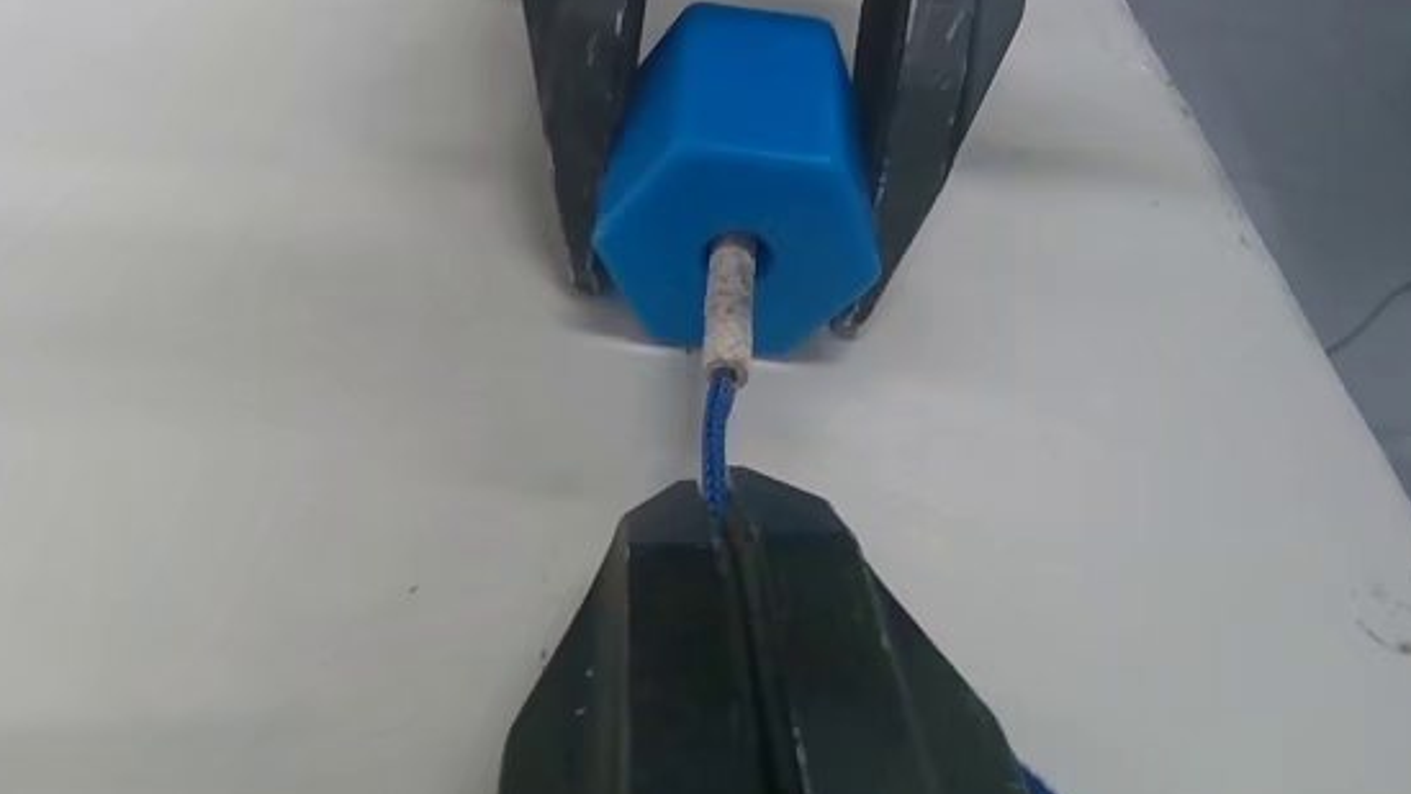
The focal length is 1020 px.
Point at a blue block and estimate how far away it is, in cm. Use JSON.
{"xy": [741, 129], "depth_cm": 10.7}
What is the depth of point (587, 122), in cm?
11.7
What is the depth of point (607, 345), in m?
0.128
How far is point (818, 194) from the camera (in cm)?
10.6
